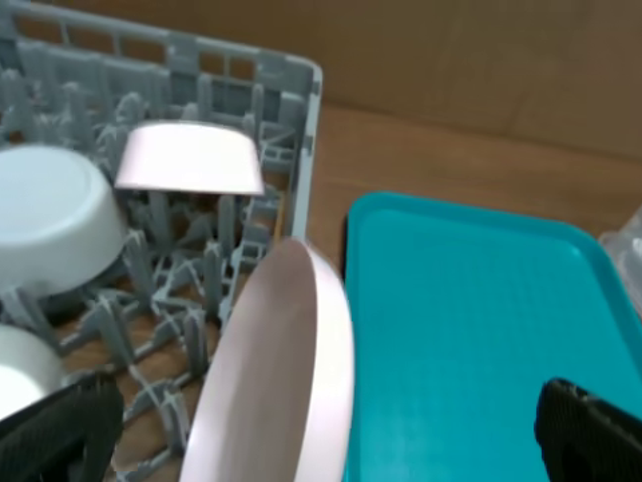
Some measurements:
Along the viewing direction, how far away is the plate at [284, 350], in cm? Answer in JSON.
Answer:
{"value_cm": 23.5}
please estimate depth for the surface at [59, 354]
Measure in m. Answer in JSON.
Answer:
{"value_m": 0.315}
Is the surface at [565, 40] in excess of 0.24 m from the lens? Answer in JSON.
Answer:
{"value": true}
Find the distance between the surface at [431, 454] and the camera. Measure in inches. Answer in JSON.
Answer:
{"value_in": 12.6}
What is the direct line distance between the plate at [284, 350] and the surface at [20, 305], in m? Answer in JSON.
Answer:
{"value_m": 0.159}
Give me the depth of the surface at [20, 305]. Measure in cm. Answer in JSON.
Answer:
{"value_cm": 25.7}
